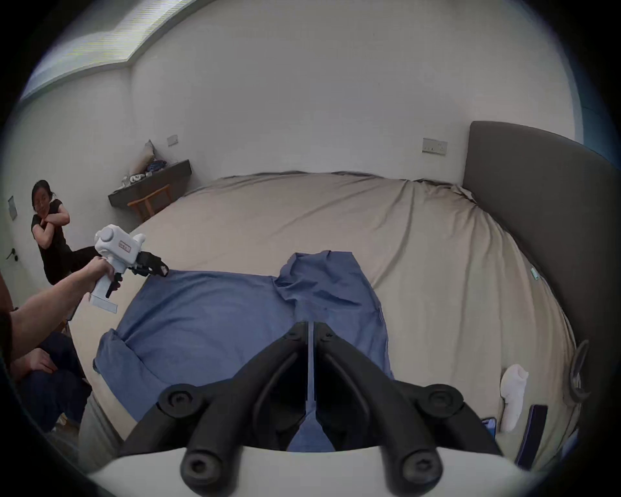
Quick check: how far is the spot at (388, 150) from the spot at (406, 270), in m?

0.955 meters or so.

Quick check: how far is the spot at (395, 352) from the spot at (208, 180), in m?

1.821 meters or so.

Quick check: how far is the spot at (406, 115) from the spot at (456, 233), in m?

0.838 meters or so.

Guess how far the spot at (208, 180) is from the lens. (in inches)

About 58.0 inches.

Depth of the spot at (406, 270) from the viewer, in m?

It's roughly 0.405 meters from the lens.

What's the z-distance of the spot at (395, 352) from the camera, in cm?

Approximately 25.3 centimeters.

